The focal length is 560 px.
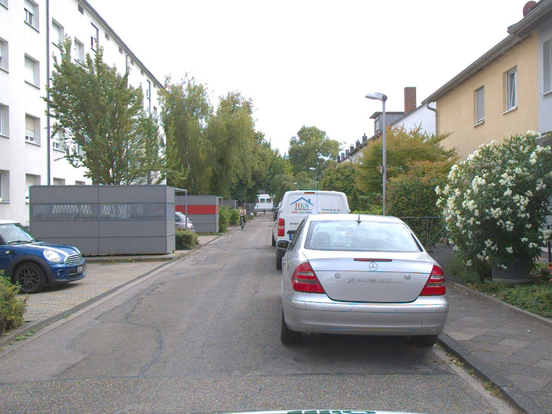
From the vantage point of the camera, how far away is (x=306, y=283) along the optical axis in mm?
5494

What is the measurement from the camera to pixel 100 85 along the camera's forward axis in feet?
72.4

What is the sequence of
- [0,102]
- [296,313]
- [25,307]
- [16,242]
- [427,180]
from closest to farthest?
[296,313] → [25,307] → [16,242] → [427,180] → [0,102]

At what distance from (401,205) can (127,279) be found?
7224 mm

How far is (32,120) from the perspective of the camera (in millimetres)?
29111

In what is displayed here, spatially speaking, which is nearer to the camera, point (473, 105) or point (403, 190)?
point (403, 190)

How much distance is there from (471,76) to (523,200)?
481 inches

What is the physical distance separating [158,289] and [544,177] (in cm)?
720

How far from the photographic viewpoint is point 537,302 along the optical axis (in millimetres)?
7425

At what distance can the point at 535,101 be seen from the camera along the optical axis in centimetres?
1491

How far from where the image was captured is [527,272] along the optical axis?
9425 mm

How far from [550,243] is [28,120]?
26.1 m

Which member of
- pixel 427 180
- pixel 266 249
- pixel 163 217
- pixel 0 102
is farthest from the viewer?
pixel 0 102

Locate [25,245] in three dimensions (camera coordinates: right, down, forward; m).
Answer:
(-5.16, 0.76, 11.73)

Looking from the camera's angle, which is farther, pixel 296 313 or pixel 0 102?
pixel 0 102

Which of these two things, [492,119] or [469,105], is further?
[469,105]

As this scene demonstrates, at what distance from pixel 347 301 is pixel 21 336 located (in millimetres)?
4122

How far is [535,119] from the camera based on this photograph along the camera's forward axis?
1494 cm

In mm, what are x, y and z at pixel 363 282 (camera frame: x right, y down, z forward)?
(840, 689, 5310)

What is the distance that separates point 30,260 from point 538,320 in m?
9.60

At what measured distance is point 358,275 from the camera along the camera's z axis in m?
5.47

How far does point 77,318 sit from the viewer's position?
8.28m

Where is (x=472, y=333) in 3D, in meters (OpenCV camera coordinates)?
(2.32, 1.42, 6.47)
